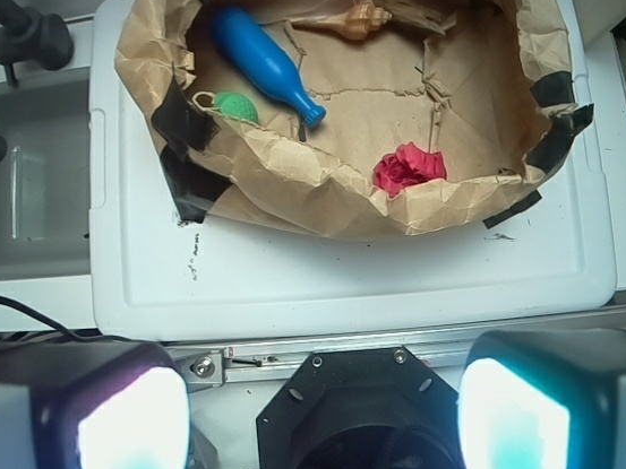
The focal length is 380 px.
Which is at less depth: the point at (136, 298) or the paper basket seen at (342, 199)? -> The nearer one is the paper basket seen at (342, 199).
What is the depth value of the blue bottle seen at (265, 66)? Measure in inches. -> 10.8 in or so.
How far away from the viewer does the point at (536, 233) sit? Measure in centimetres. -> Looks like 29.0 cm.
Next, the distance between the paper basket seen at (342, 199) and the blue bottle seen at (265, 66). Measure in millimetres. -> ~149 mm
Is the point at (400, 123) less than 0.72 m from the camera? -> yes
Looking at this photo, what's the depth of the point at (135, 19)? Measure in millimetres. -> The depth is 208 mm.
